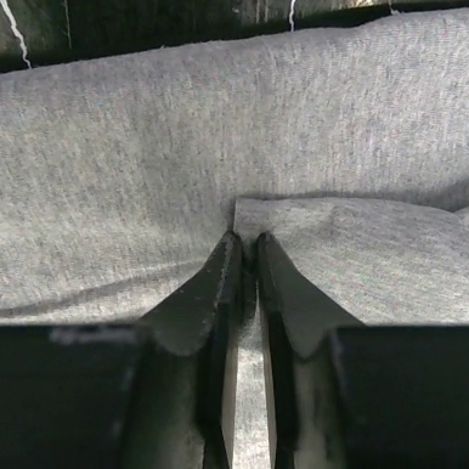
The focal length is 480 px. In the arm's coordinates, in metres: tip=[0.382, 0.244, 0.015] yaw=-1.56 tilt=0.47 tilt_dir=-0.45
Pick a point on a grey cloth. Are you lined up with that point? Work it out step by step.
Grey cloth: pixel (61, 192)
Where the gripper would land: (248, 244)
Error right in the picture ≈ -0.050 m
Error up in the picture ≈ 0.029 m
Picture right, in the arm's axes = (cos(yaw), sin(yaw)) = (cos(-1.56), sin(-1.56)) = (0.011, -1.000)
Picture up, in the arm's axes = (-sin(yaw), cos(yaw)) = (1.000, 0.011)
Move = error right × picture right + error up × picture up = -0.050 × (0.011, -1.000) + 0.029 × (1.000, 0.011) = (0.028, 0.050) m
Goal = tip + move = (0.382, 0.244) + (0.028, 0.050) = (0.410, 0.294) m
Length of the move = √(0.028² + 0.050²) = 0.057 m
Lined up (within 0.02 m)? 0.057 ≥ 0.02, so no
